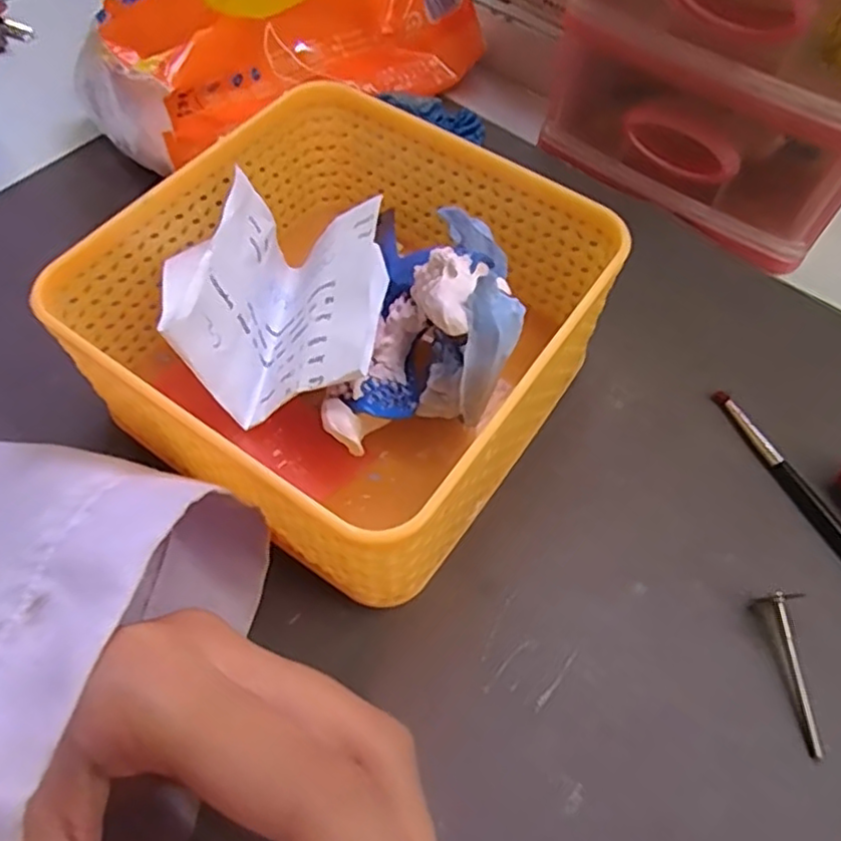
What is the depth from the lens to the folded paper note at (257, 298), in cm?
21.3
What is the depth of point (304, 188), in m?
0.18
